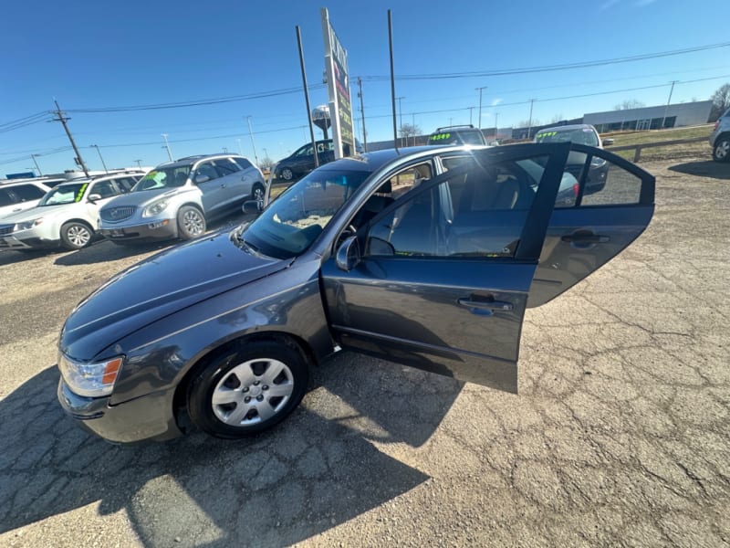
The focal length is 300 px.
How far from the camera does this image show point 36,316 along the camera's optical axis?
13.4 ft

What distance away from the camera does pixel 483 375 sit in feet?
5.82

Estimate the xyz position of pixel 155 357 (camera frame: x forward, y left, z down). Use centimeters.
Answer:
(159, 110, 44)

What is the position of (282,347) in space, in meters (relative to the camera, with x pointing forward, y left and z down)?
(1.95, 0.53, 0.47)

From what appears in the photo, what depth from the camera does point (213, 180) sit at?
755 cm

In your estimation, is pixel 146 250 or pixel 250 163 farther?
pixel 250 163

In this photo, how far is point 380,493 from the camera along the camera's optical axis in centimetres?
163

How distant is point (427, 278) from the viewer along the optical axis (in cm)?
176

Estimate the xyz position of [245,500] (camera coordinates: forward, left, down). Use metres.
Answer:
(1.66, 0.66, 1.24)

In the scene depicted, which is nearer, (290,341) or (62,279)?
(290,341)

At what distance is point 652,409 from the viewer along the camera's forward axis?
6.31 feet

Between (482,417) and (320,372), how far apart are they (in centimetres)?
127

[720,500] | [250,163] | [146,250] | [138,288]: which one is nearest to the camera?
[720,500]

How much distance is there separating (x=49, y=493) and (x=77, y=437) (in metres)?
0.42

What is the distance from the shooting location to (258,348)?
6.08 ft

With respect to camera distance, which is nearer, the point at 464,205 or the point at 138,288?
the point at 138,288

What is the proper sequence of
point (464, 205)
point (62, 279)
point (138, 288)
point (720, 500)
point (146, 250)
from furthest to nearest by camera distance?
1. point (146, 250)
2. point (62, 279)
3. point (464, 205)
4. point (138, 288)
5. point (720, 500)

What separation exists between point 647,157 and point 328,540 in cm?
1576

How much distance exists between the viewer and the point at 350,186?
2324mm

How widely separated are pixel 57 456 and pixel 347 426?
1.94m

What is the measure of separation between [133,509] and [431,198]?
2552mm

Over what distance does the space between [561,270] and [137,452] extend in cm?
349

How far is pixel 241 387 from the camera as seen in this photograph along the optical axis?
6.18 feet
